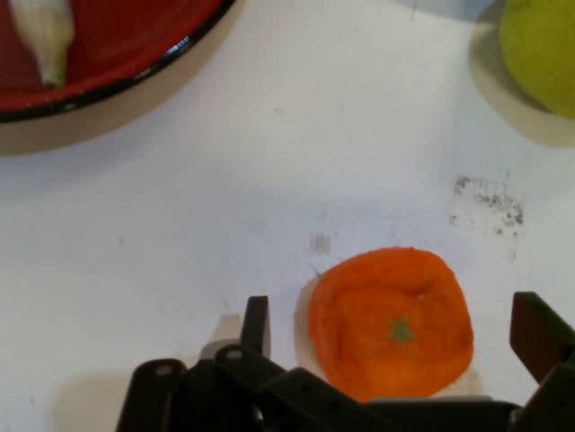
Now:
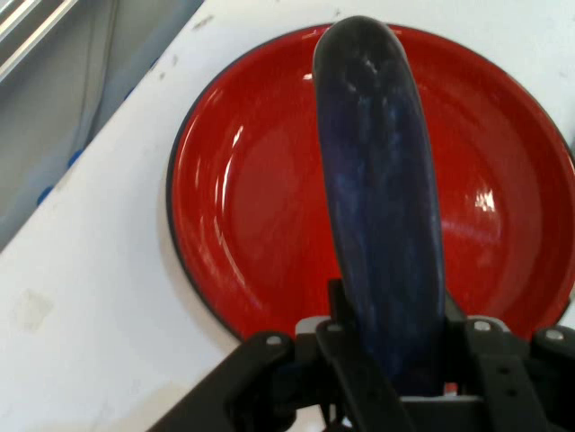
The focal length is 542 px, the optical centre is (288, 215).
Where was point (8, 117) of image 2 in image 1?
out of view
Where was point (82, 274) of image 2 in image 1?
out of view
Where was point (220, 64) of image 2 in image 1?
out of view
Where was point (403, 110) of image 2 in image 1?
moved
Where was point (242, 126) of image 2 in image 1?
out of view
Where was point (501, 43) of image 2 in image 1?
out of view
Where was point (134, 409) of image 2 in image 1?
out of view
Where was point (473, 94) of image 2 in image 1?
out of view
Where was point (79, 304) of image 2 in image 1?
out of view
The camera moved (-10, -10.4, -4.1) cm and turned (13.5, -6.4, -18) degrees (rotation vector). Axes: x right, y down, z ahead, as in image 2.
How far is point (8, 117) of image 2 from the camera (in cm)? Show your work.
Match in image 1: out of view, so can't triangulate
Estimated depth ≈ 61.1 cm
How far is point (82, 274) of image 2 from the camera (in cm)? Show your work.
Match in image 1: out of view, so can't triangulate
Estimated depth ≈ 32.0 cm
